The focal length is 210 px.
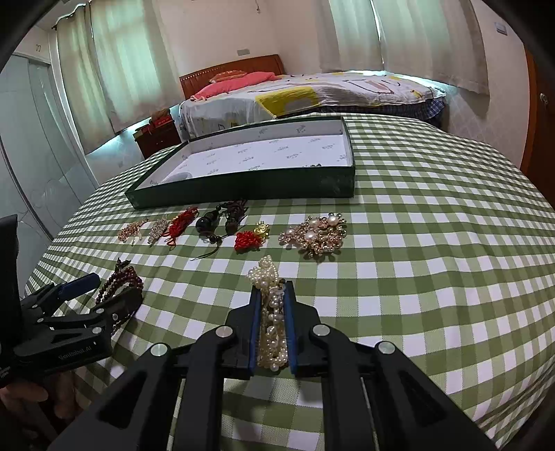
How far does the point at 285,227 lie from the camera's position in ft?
0.607

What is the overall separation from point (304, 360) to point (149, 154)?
2.347 m

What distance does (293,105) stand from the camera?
0.575 metres

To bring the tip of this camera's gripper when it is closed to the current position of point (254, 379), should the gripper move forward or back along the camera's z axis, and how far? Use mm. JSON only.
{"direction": "back", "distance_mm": 32}

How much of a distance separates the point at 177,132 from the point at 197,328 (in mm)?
2275

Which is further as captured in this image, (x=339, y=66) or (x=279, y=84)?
(x=339, y=66)

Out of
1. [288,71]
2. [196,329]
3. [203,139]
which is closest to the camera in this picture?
[196,329]

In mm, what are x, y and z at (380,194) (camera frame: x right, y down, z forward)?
(111, -45, 193)

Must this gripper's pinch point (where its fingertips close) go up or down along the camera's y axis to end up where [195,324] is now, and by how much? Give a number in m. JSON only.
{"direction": "down", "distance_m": 0.023}

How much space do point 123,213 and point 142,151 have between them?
1.993 metres

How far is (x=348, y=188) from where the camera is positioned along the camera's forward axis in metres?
0.189

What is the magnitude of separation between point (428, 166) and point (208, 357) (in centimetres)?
31.0

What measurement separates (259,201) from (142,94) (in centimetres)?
250.1

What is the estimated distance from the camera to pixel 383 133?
31.8 centimetres

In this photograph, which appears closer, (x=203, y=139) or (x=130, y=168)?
(x=203, y=139)

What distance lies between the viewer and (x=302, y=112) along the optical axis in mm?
597

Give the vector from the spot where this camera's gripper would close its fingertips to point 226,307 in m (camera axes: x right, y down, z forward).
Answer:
(-0.032, 0.011, 0.010)

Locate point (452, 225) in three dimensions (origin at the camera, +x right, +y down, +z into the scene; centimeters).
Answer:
(16.5, -1.2, 14.1)

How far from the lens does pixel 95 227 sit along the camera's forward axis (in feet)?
0.991

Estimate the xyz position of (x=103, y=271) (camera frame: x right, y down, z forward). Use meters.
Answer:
(-0.208, 0.041, 0.200)

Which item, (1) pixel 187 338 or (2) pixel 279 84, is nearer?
(1) pixel 187 338

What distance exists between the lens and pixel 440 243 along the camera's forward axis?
0.133m

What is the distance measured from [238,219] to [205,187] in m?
0.064

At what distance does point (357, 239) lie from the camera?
0.158 metres

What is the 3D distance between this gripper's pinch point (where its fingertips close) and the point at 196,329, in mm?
58

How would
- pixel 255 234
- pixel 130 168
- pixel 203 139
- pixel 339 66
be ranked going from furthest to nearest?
pixel 339 66
pixel 130 168
pixel 203 139
pixel 255 234

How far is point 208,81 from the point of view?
1913 millimetres
